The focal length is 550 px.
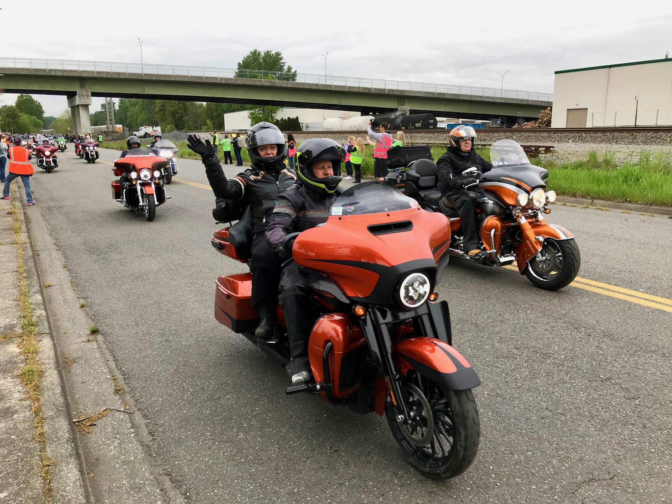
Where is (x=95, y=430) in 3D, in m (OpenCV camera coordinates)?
(-1.52, 1.13, 3.48)

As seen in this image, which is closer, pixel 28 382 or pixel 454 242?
pixel 28 382

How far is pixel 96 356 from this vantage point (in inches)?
184

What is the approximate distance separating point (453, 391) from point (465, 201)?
14.0 ft

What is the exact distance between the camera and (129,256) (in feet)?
27.5

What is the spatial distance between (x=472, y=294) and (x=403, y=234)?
3.53 meters

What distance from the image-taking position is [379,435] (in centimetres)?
334

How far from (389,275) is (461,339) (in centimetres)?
239

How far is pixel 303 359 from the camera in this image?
327cm

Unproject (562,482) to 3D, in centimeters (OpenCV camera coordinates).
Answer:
(118, 120, 286)

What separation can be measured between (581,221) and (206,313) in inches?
288

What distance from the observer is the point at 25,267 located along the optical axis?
705cm

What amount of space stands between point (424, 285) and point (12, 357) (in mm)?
3374

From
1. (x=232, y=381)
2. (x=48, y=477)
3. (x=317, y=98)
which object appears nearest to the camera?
(x=48, y=477)

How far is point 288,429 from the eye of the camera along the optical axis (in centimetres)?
347

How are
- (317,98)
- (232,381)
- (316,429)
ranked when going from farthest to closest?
(317,98) > (232,381) > (316,429)

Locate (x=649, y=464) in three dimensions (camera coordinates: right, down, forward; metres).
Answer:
(1.69, 1.15, 2.97)

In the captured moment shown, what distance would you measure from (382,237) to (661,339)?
3.20 m

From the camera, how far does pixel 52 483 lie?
2801 millimetres

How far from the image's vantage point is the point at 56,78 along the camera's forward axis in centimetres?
5903

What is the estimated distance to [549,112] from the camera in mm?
53656

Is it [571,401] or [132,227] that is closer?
[571,401]
